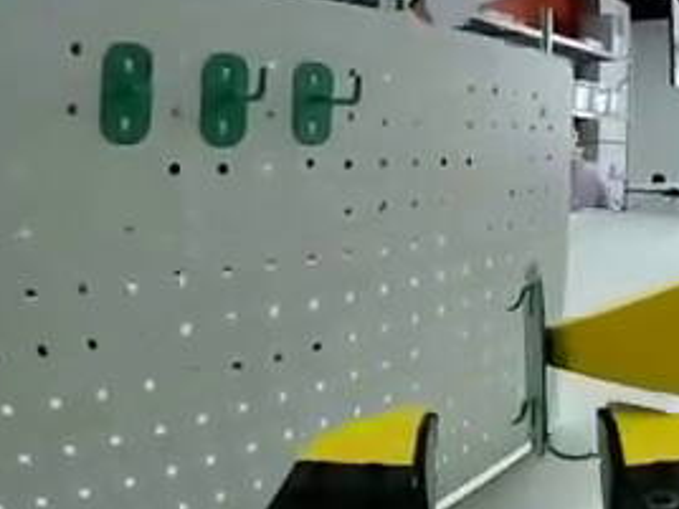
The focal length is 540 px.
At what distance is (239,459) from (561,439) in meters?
0.342

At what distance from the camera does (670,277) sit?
994 millimetres

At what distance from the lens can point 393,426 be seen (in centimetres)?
10.9

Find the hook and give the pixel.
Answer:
(530,358)

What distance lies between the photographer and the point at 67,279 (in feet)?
0.734

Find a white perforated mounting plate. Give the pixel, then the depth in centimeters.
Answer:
(74, 302), 22.7 centimeters

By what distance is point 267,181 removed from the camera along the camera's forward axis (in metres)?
0.275

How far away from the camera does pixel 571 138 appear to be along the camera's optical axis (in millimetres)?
436

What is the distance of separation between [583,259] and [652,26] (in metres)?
4.695

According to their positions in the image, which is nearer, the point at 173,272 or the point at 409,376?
the point at 173,272

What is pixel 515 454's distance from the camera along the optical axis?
0.463m

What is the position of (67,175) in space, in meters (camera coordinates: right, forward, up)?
(-0.124, 0.216, 0.027)

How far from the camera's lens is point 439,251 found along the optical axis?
14.10 inches

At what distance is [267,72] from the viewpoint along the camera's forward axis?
0.261m

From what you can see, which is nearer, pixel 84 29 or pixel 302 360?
pixel 84 29

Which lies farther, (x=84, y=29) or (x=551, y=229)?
(x=551, y=229)

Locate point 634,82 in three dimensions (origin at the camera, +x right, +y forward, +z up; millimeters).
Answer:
(2945, 4622, 1725)

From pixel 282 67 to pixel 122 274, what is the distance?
0.131m

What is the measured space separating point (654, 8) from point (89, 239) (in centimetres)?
570.7
